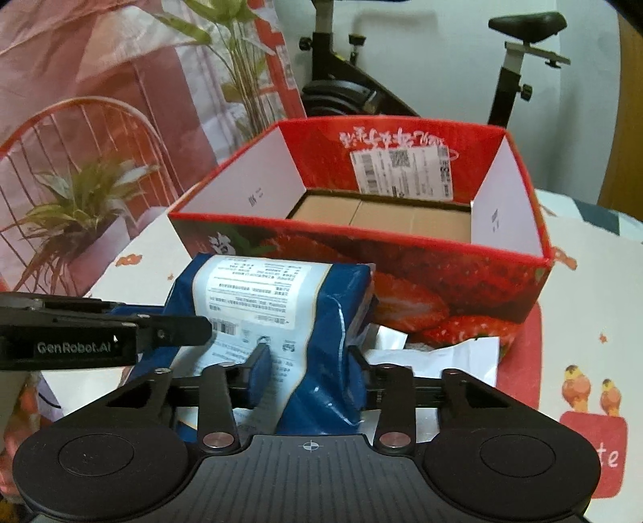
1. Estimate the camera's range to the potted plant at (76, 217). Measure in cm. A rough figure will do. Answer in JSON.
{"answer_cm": 38}
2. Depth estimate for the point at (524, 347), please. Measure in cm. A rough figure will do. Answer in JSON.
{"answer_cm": 22}
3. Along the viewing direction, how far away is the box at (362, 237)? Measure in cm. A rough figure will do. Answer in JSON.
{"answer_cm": 18}
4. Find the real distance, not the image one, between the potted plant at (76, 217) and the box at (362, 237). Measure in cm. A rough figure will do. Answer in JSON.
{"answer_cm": 47}
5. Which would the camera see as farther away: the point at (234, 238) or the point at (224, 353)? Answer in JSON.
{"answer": "point at (234, 238)"}
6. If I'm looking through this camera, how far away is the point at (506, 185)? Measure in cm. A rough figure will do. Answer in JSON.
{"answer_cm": 23}
